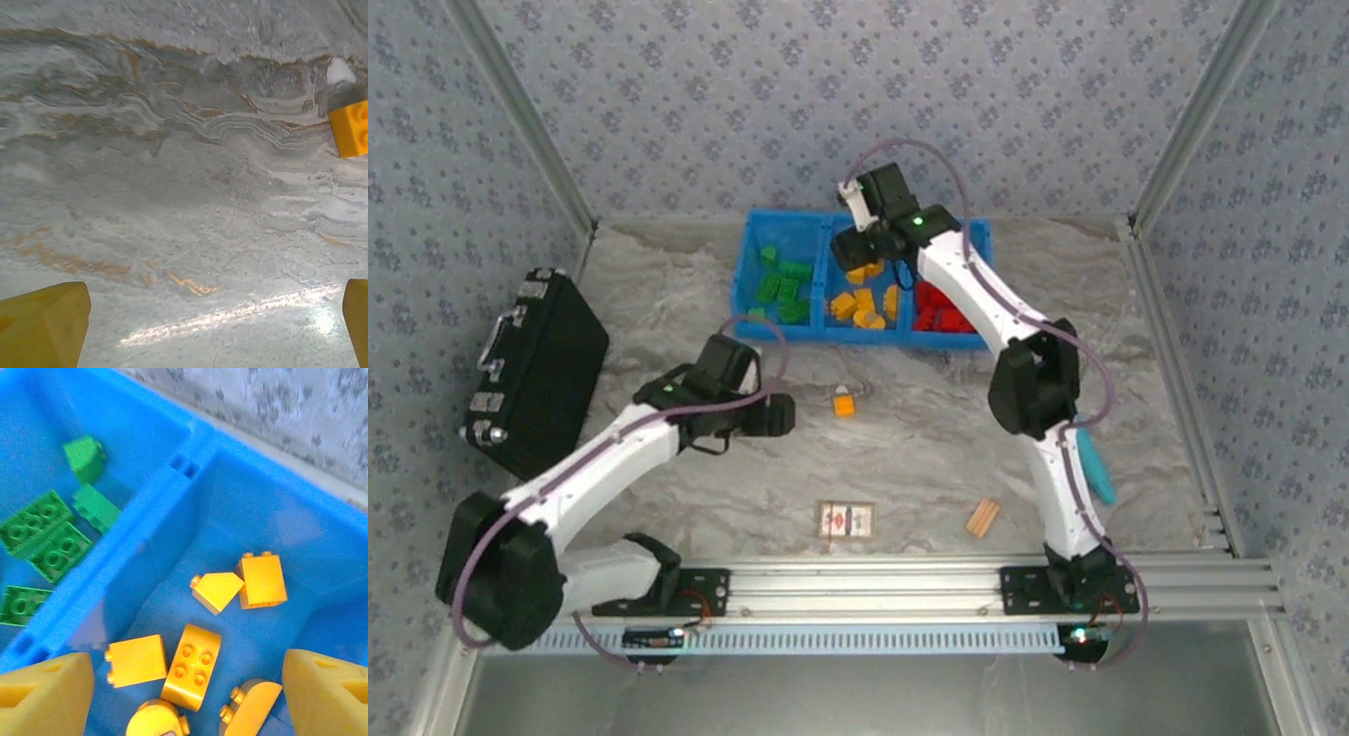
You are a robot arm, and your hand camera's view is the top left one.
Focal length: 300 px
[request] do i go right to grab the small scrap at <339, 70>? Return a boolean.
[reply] True
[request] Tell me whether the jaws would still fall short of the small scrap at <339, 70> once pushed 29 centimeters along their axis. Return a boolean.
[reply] False
